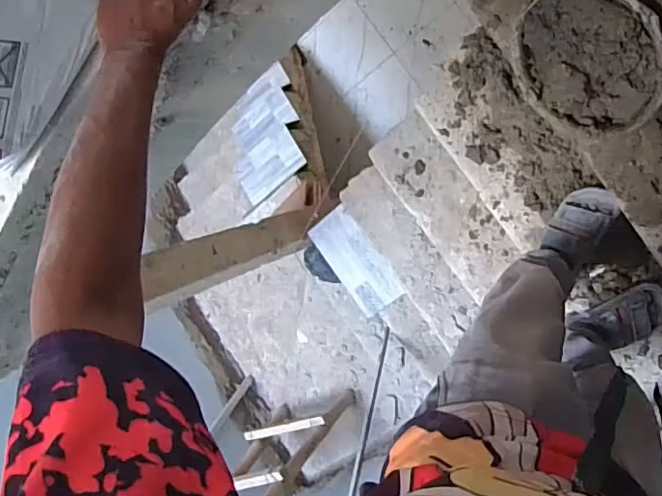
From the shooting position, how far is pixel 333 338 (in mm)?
2694

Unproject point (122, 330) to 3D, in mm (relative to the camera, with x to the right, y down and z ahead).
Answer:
(-126, 50, 335)

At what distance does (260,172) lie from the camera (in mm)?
2965

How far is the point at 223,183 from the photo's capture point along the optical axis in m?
3.31

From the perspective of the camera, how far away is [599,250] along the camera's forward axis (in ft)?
3.90

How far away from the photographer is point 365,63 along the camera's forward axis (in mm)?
3559

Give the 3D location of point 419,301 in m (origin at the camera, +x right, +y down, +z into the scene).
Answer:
(0.290, 0.176, 1.956)

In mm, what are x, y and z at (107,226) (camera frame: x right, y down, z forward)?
(-144, -9, 360)

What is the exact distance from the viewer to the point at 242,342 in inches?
118.22

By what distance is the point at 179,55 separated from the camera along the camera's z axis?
2.037 feet

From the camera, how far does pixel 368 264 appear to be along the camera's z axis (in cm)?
221.8

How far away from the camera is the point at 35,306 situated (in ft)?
1.03
